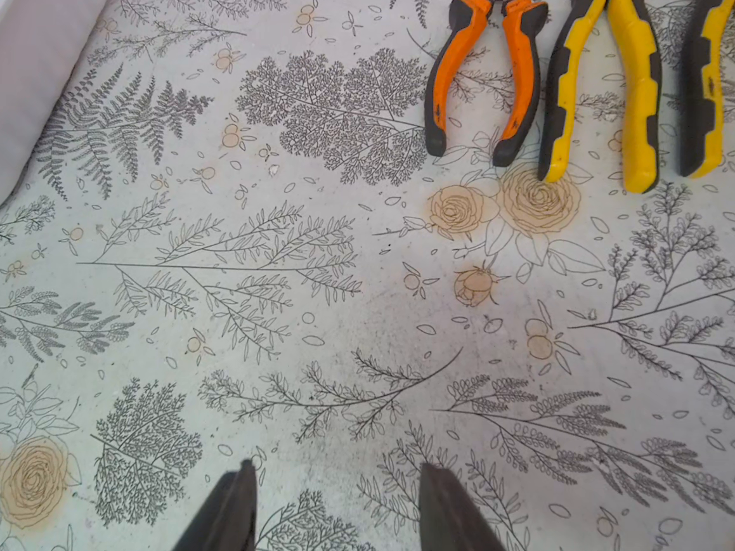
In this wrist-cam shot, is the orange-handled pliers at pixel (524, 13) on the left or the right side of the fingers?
right
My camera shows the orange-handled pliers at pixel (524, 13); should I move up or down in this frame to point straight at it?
up
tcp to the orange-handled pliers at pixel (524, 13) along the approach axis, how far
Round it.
roughly 20 cm
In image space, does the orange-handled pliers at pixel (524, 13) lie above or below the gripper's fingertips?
above
